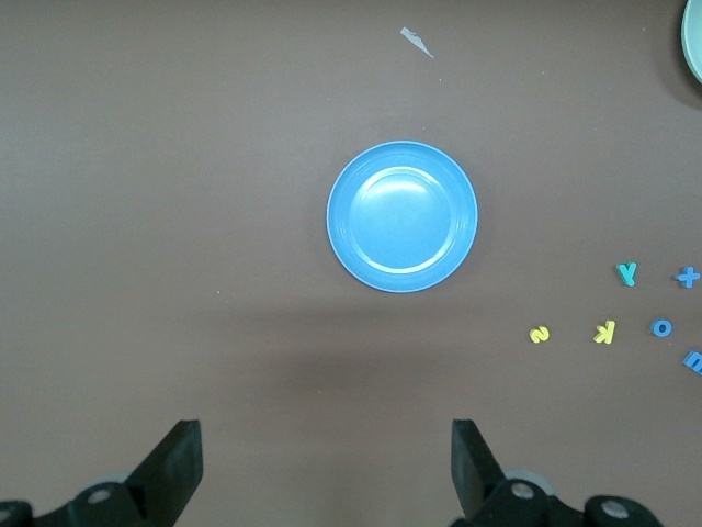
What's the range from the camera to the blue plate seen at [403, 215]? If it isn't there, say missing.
57.1 cm
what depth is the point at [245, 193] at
57.5 cm
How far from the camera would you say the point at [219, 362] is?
60.4 cm
